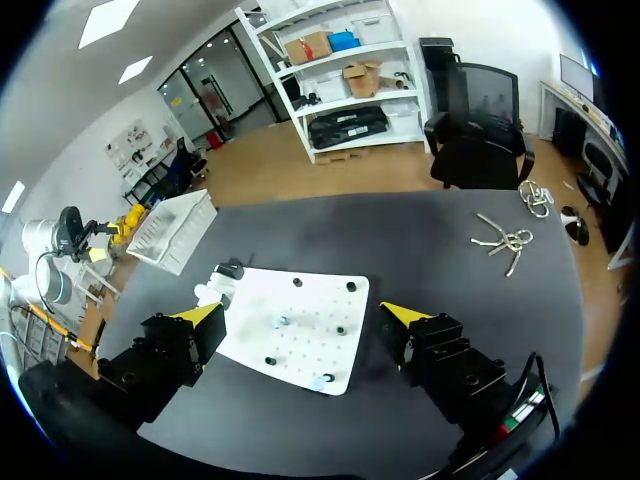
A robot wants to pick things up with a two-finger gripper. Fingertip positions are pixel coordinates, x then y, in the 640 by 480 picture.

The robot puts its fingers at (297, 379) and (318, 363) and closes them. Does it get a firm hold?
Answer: No

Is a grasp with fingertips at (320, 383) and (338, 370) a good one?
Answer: Yes

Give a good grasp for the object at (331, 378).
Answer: [[318, 384], [341, 368]]

